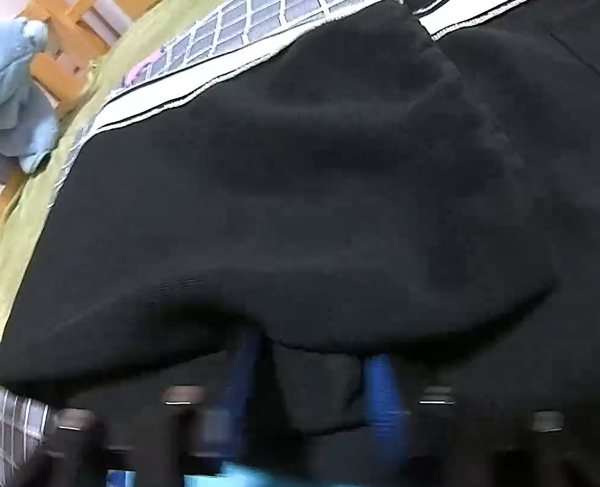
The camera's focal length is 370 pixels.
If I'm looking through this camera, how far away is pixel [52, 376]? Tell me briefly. I'd estimate 13.2 cm.
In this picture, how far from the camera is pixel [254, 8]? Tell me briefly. About 37.2 cm from the camera.
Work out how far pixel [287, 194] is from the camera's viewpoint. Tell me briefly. 14.1 cm.
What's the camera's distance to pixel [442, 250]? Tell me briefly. The depth is 10.7 cm.
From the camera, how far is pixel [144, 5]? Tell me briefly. Around 92.4 cm.
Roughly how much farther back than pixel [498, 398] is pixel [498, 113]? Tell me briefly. Just about 4.4 cm.
